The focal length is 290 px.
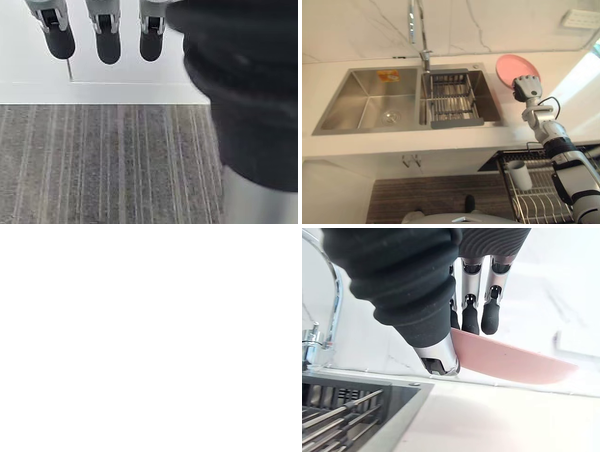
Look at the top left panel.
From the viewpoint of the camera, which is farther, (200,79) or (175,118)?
(175,118)

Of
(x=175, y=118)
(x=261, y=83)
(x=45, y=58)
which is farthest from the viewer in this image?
(x=175, y=118)

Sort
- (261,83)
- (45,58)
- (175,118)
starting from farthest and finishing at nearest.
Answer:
(175,118) > (45,58) > (261,83)

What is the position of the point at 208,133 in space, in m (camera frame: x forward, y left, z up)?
(0.678, -0.140, -0.049)

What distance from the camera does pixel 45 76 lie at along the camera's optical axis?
0.61 m

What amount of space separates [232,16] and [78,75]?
57.9 cm

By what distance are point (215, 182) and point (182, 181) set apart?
0.07 meters

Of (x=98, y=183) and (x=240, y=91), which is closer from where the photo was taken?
(x=240, y=91)

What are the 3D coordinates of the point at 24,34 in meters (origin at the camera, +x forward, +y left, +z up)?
(0.484, 0.201, 0.127)

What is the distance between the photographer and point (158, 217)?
0.60 metres

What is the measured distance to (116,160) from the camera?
2.134 feet

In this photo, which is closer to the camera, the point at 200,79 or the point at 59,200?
the point at 200,79

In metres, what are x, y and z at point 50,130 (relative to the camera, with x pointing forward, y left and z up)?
(0.674, 0.214, -0.039)

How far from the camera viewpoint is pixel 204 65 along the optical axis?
0.242ft

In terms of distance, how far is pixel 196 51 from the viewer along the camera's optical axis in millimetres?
75

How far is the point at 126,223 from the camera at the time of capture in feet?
1.97

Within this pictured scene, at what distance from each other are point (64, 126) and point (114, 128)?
11.0cm

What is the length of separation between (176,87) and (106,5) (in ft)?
1.71

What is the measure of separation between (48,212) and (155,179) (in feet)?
0.70

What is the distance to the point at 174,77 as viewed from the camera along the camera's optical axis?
624 millimetres

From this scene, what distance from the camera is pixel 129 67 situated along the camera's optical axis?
582 mm

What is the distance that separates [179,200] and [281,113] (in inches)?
22.63

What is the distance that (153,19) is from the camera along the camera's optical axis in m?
0.16
